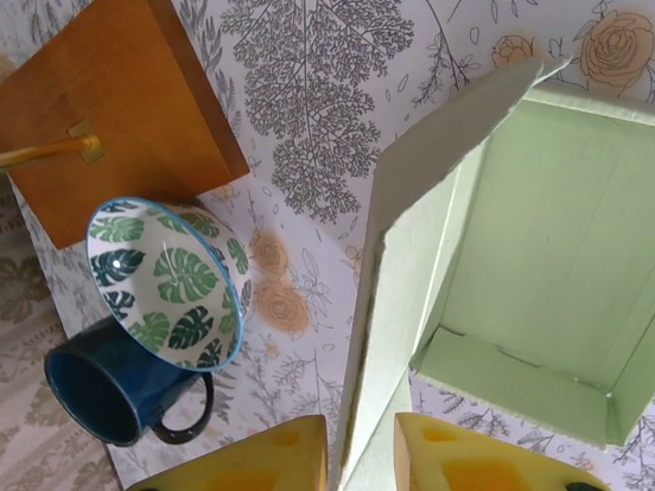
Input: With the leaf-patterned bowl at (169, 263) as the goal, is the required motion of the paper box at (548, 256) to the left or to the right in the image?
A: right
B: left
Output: B
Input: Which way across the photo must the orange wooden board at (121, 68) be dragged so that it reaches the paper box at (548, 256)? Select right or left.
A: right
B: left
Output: A
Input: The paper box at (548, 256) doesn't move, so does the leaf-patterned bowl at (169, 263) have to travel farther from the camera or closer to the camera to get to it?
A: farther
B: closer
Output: B
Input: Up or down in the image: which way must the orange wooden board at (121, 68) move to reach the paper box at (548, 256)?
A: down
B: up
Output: A
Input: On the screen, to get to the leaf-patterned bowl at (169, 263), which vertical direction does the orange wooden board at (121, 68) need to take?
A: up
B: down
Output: B
